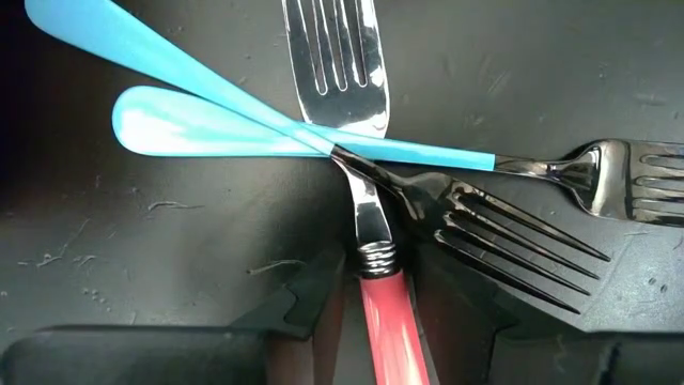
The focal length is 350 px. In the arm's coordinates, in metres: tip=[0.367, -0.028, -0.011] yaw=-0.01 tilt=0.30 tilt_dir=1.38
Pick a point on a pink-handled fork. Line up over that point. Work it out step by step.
Pink-handled fork: at (369, 229)
Where the gripper would land: (377, 256)
Offset right in the picture: about -0.003 m
Offset up in the picture: about 0.010 m
Picture right, in the arm's axes = (cos(yaw), sin(yaw)) = (cos(-0.01), sin(-0.01)) = (1.000, -0.010)
Picture up, in the arm's axes = (-sin(yaw), cos(yaw)) = (0.010, 1.000)
Move = offset right * picture right + offset up * picture up = -0.003 * (1.000, -0.010) + 0.010 * (0.010, 1.000) = (-0.003, 0.010) m
New position = tip + move = (0.367, -0.028) + (-0.003, 0.010) = (0.364, -0.018) m
Distance to move = sqrt((-0.003)^2 + 0.010^2) = 0.010 m
Lined up already (within 0.02 m)? 0.010 < 0.02, so yes
